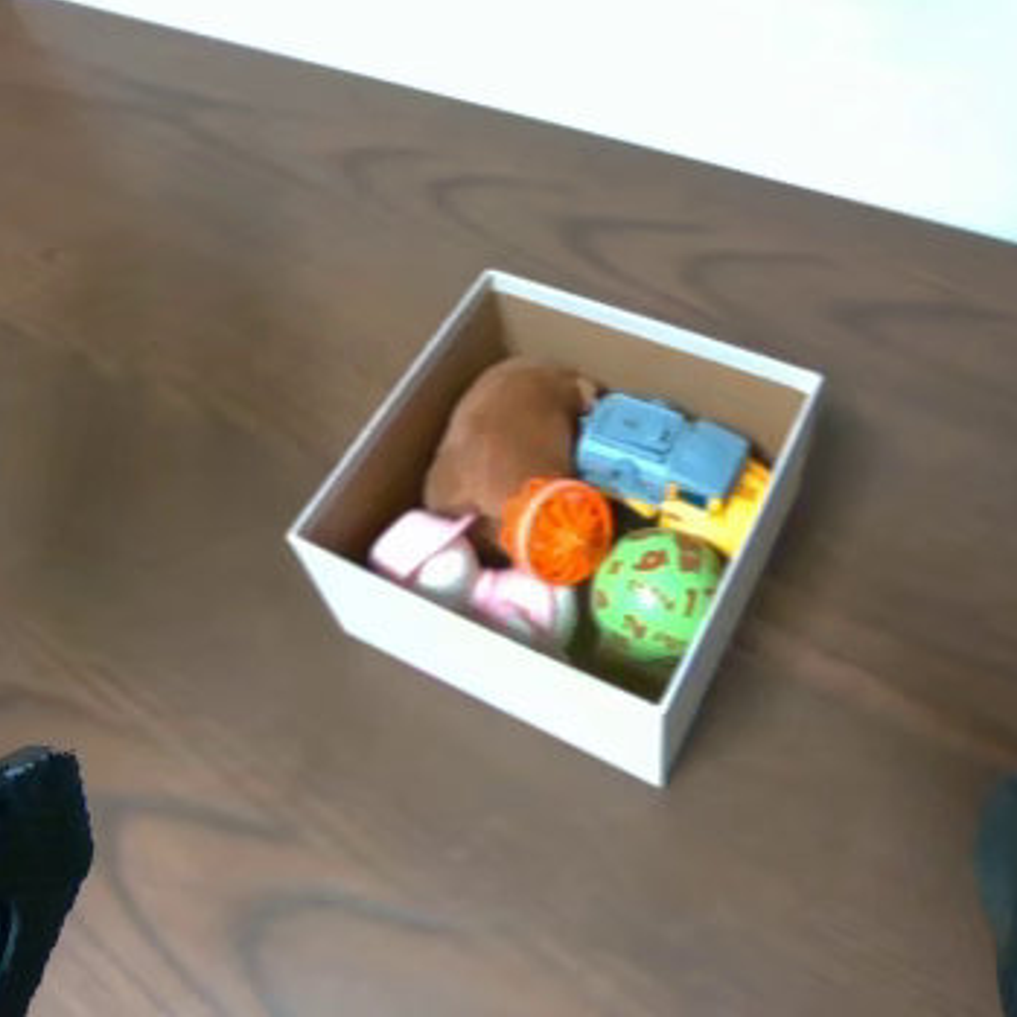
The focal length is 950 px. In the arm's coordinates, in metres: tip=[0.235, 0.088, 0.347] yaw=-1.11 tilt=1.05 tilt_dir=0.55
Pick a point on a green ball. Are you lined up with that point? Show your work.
Green ball: at (657, 578)
Going straight down, the gripper lands: below the picture
Gap right in the picture ≈ 0.020 m
Gap up in the picture ≈ 0.190 m
Picture right, in the arm's axes = (cos(yaw), sin(yaw)) = (cos(-1.11), sin(-1.11)) = (0.445, -0.896)
Picture up, in the arm's axes = (-sin(yaw), cos(yaw)) = (0.896, 0.445)
Move = gap right × picture right + gap up × picture up = 0.020 × (0.445, -0.896) + 0.190 × (0.896, 0.445) = (0.179, 0.067) m
Target = tip + move = (0.235, 0.088) + (0.179, 0.067) = (0.414, 0.155) m
Length of the move = √(0.179² + 0.067²) = 0.191 m
Lined up (within 0.02 m)? 0.191 ≥ 0.02, so no
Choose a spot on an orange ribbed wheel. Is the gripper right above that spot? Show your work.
Orange ribbed wheel: at (560, 520)
Going straight down, the gripper lands: below the picture
Gap right in the picture ≈ -0.023 m
Gap up in the picture ≈ 0.217 m
Picture right, in the arm's axes = (cos(yaw), sin(yaw)) = (cos(-1.11), sin(-1.11)) = (0.445, -0.896)
Picture up, in the arm's axes = (-sin(yaw), cos(yaw)) = (0.896, 0.445)
Move = gap right × picture right + gap up × picture up = -0.023 × (0.445, -0.896) + 0.217 × (0.896, 0.445) = (0.184, 0.117) m
Target = tip + move = (0.235, 0.088) + (0.184, 0.117) = (0.419, 0.205) m
Length of the move = √(0.184² + 0.117²) = 0.218 m
Lined up (within 0.02 m)? 0.218 ≥ 0.02, so no
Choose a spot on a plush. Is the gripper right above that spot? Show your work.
Plush: at (508, 444)
Going straight down, the gripper lands: below the picture
Gap right in the picture ≈ -0.047 m
Gap up in the picture ≈ 0.258 m
Picture right, in the arm's axes = (cos(yaw), sin(yaw)) = (cos(-1.11), sin(-1.11)) = (0.445, -0.896)
Picture up, in the arm's axes = (-sin(yaw), cos(yaw)) = (0.896, 0.445)
Move = gap right × picture right + gap up × picture up = -0.047 × (0.445, -0.896) + 0.258 × (0.896, 0.445) = (0.210, 0.157) m
Target = tip + move = (0.235, 0.088) + (0.210, 0.157) = (0.445, 0.245) m
Length of the move = √(0.210² + 0.157²) = 0.262 m
Lined up (within 0.02 m)? 0.262 ≥ 0.02, so no
